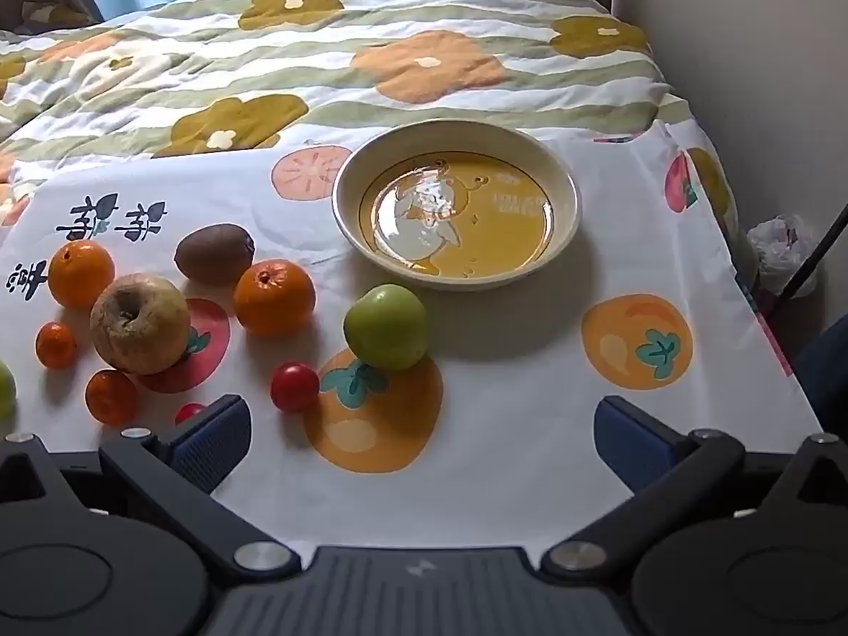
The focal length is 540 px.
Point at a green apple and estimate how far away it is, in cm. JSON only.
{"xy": [385, 326], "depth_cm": 33.7}
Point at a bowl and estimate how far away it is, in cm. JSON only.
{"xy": [445, 202], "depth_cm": 46.1}
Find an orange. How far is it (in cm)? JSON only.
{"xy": [81, 267], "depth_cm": 37.1}
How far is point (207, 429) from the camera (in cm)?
10.4
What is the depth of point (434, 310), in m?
0.395
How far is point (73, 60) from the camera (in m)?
1.047
